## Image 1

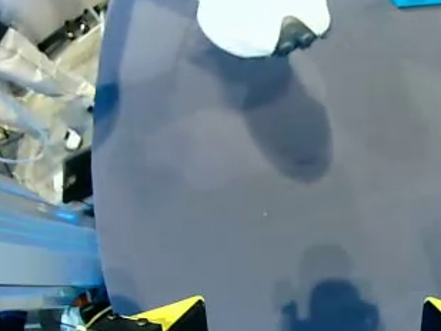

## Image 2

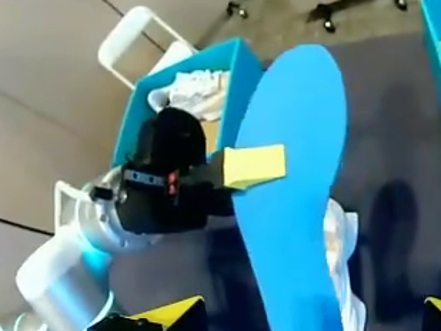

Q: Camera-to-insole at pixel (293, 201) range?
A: 7.5 inches.
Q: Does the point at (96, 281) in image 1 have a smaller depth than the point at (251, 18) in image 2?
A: Yes.
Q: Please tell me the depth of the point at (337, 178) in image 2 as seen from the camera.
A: 21.5 inches.
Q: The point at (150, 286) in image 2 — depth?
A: 29.8 inches.
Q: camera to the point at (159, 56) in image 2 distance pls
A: 84.5 inches.
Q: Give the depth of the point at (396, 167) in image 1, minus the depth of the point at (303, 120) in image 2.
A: 6.7 inches.
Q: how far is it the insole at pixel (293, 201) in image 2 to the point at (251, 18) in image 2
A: 92.1 inches.
